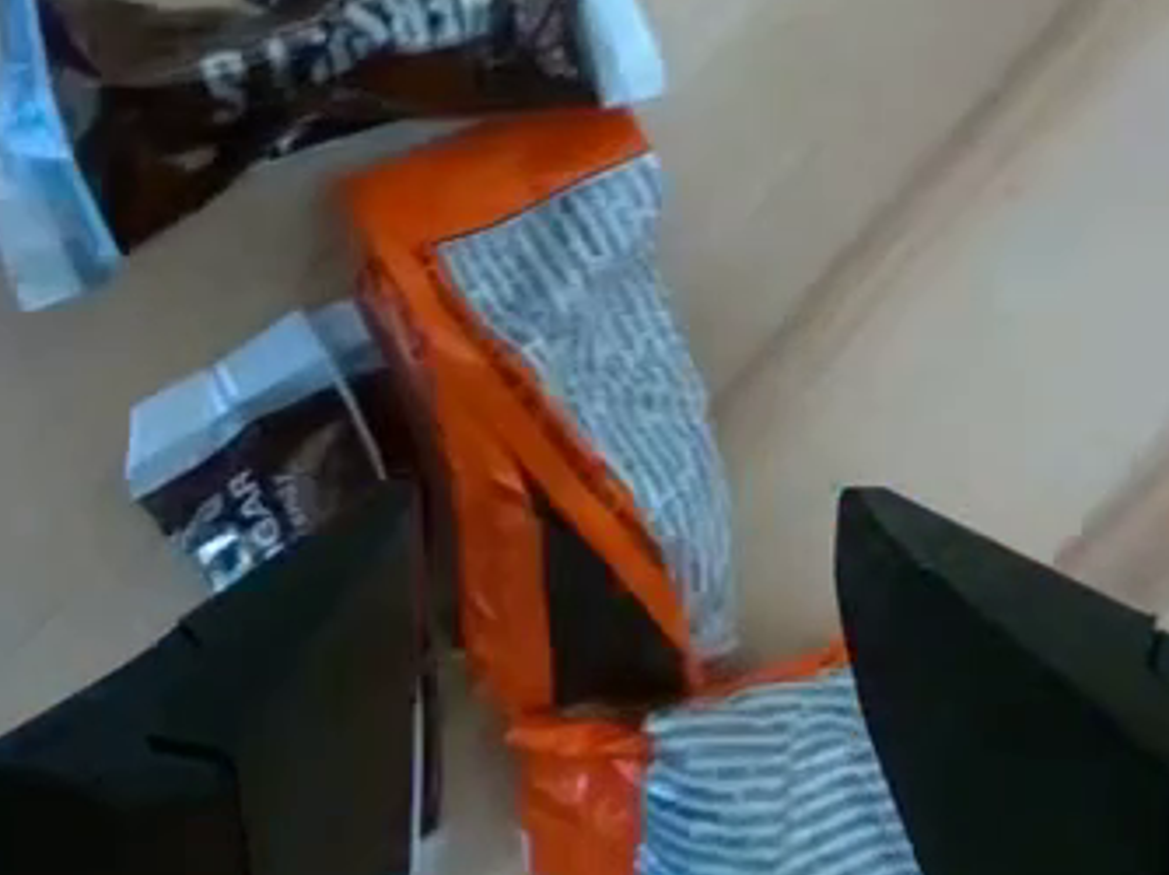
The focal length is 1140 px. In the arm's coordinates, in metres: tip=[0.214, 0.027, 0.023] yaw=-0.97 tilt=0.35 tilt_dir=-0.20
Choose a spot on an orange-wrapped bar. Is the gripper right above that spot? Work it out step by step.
Orange-wrapped bar: pixel (575, 453)
Going straight down, the gripper lands at: (604, 508)
Error right in the image ≈ -0.003 m
Error up in the image ≈ 0.006 m
Image right, in the arm's axes = (cos(yaw), sin(yaw)) = (cos(-0.97), sin(-0.97)) = (0.565, -0.825)
Image up, in the arm's axes = (-sin(yaw), cos(yaw)) = (0.825, 0.565)
Move = error right × image right + error up × image up = -0.003 × (0.565, -0.825) + 0.006 × (0.825, 0.565) = (0.003, 0.006) m
Goal = tip + move = (0.214, 0.027) + (0.003, 0.006) = (0.217, 0.033) m
Length of the move = √(0.003² + 0.006²) = 0.007 m
Lined up (within 0.02 m)? 0.007 < 0.02, so yes
